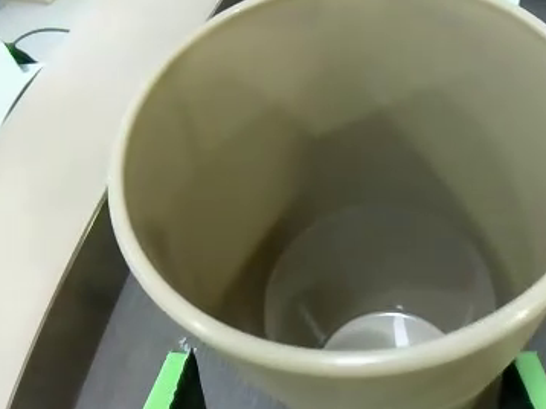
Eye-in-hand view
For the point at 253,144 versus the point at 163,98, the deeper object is the point at 253,144.
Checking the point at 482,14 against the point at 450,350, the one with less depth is the point at 450,350.
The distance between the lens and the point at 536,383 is 10.8 centimetres.
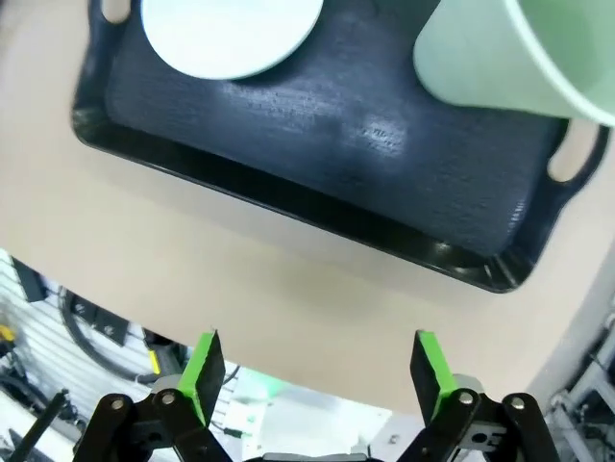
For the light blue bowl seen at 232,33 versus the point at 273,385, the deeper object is the point at 273,385.
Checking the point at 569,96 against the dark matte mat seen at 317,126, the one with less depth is the point at 569,96.
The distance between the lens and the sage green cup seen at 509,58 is 8.7 centimetres.
